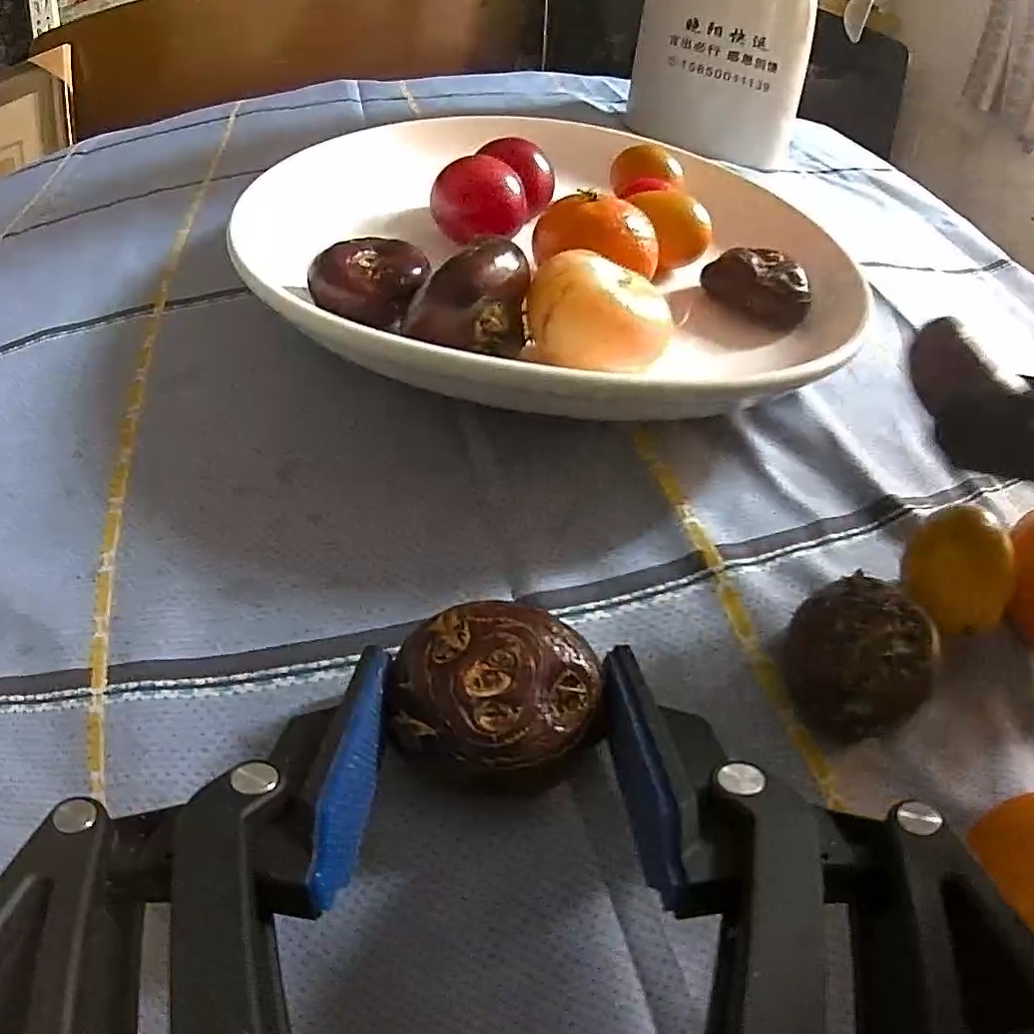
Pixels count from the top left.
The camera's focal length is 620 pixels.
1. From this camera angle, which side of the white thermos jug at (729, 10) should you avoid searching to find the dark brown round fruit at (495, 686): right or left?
right
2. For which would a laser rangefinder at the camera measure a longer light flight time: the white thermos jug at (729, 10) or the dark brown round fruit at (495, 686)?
the white thermos jug
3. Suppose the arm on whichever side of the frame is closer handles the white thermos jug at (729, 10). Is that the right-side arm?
yes
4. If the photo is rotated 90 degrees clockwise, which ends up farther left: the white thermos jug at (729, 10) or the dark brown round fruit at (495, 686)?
the dark brown round fruit
